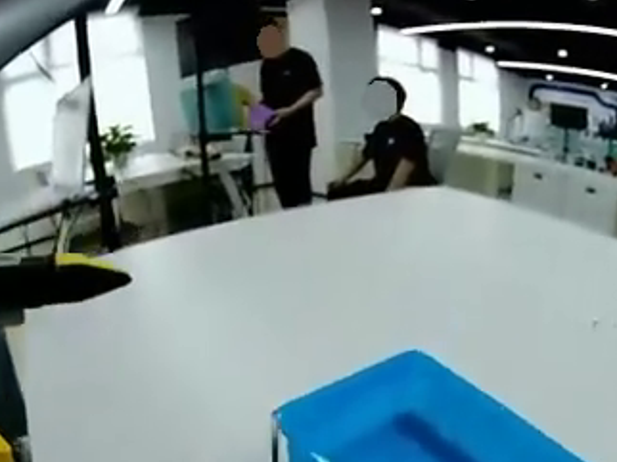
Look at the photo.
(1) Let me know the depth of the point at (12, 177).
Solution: approximately 317.1 centimetres
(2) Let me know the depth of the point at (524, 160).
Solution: approximately 247.0 centimetres
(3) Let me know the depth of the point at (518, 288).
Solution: approximately 51.2 centimetres
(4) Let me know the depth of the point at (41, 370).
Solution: approximately 33.5 centimetres
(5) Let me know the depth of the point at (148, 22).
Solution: approximately 369.7 centimetres
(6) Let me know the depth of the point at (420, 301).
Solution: approximately 47.0 centimetres
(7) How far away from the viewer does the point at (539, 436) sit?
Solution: approximately 18.6 centimetres
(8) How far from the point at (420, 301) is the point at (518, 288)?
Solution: approximately 16.5 centimetres
